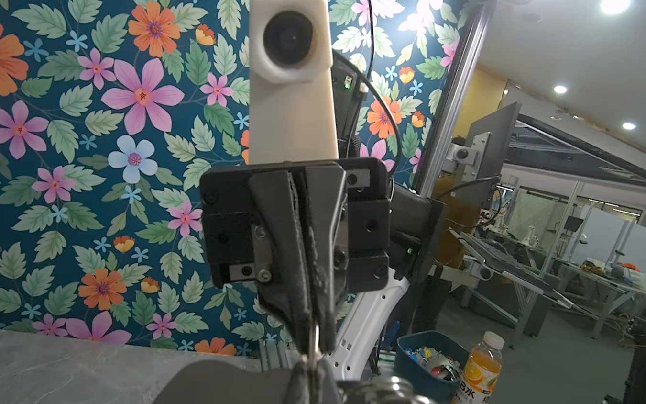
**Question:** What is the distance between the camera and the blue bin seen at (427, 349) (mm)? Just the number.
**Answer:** 914

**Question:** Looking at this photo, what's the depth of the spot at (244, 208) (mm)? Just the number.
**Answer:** 166

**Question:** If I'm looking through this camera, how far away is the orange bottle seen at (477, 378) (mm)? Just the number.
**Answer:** 731

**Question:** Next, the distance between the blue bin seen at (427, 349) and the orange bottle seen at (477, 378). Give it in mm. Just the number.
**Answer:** 192

